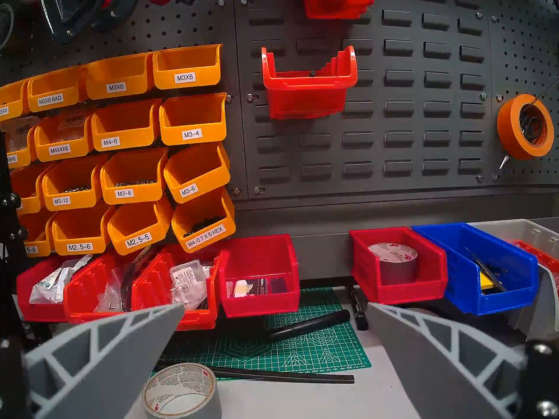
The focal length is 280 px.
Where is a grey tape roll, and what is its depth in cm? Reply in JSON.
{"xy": [181, 398], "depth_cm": 34.5}
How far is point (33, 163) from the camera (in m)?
0.445
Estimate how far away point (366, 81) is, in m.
0.450
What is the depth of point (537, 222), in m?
0.497
